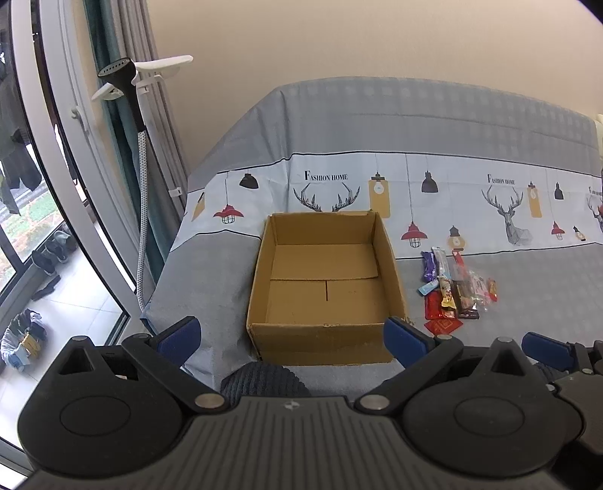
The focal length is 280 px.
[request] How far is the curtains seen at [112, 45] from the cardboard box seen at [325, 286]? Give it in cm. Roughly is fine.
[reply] It comes to 104 cm.
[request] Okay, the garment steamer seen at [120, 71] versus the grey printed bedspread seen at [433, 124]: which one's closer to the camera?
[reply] The garment steamer is closer to the camera.
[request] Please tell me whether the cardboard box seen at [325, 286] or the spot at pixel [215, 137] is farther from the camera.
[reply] The farther one is the spot at pixel [215, 137].
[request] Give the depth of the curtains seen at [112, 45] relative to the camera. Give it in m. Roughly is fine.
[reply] I'd say 0.59 m.
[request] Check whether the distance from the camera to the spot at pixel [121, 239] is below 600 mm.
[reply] no
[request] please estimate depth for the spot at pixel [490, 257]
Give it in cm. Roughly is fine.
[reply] Approximately 69 cm.
